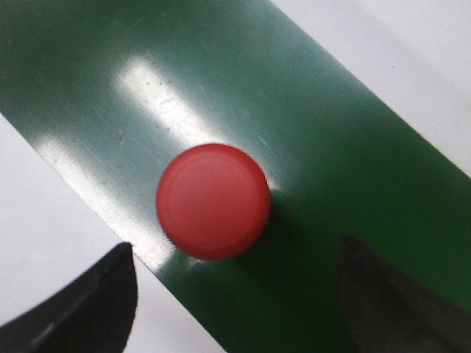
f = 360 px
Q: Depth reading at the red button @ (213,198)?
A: Relative to the camera, the red button @ (213,198) sits at a depth of 10.7 cm.
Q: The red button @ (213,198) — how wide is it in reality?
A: Width-wise, the red button @ (213,198) comes in at 3.4 cm.
